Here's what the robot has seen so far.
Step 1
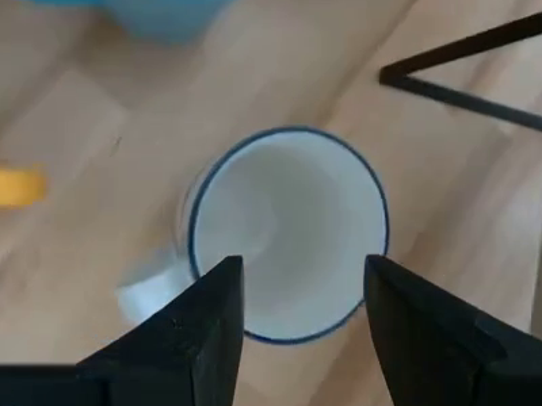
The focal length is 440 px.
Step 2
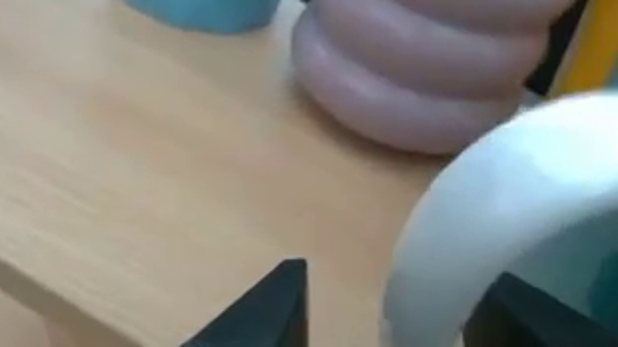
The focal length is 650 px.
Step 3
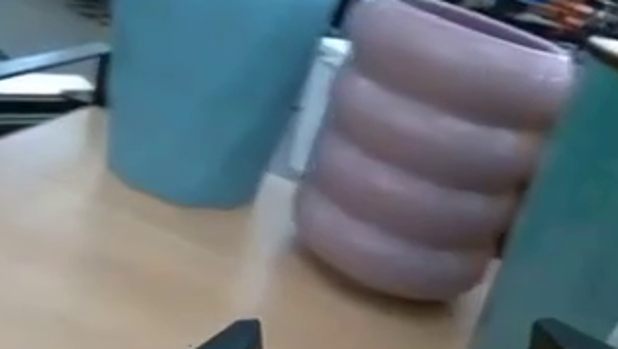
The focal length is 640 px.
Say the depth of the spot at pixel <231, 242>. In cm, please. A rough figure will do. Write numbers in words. twenty-six centimetres
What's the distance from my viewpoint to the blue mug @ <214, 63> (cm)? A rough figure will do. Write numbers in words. twenty-five centimetres
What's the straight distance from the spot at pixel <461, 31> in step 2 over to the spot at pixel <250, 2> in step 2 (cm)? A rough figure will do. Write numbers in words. ten centimetres
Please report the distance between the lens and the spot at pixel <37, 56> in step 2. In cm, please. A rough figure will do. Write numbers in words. twenty-two centimetres
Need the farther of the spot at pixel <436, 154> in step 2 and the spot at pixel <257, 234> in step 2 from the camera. the spot at pixel <436, 154> in step 2
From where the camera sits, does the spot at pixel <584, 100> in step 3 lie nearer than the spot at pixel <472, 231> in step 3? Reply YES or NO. YES
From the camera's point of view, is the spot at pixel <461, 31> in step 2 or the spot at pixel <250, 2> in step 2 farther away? the spot at pixel <250, 2> in step 2
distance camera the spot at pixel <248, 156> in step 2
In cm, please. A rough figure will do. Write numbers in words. twenty-one centimetres
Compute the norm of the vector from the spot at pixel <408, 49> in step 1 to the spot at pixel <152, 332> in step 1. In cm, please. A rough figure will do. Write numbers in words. thirty-one centimetres
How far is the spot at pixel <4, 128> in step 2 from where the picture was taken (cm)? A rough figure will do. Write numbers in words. nineteen centimetres
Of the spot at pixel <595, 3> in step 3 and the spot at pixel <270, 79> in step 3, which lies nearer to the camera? the spot at pixel <270, 79> in step 3
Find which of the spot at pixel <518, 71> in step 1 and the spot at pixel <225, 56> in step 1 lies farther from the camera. the spot at pixel <518, 71> in step 1
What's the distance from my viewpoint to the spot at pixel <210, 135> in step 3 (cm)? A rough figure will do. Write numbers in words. twenty-six centimetres
